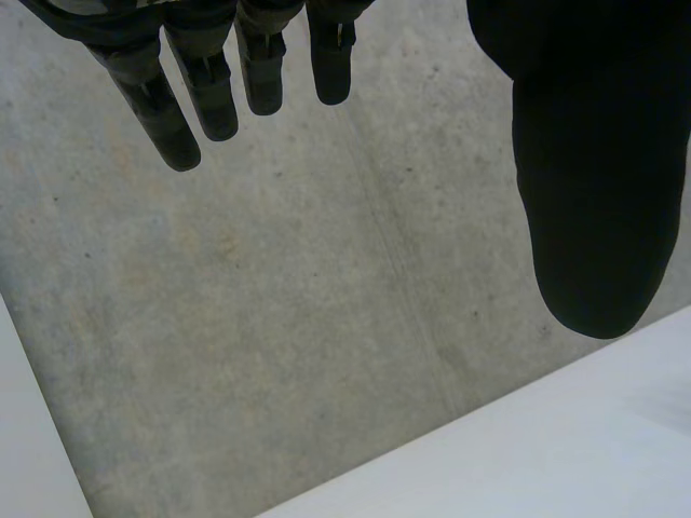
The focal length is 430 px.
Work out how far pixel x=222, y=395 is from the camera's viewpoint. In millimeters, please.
About 652 millimeters
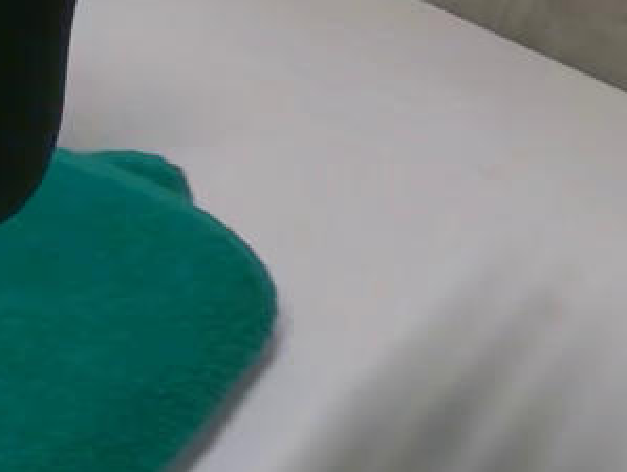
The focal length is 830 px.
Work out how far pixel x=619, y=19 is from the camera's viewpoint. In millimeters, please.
About 633 millimeters
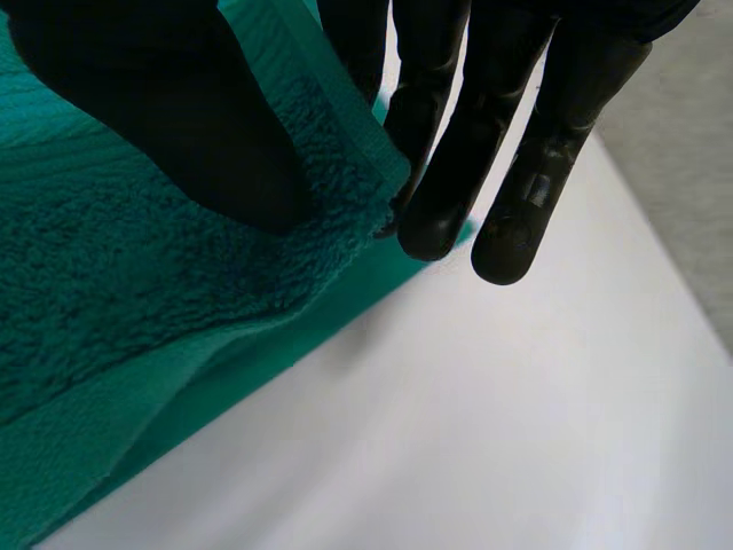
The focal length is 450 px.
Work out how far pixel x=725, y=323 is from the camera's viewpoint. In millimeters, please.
About 544 millimeters
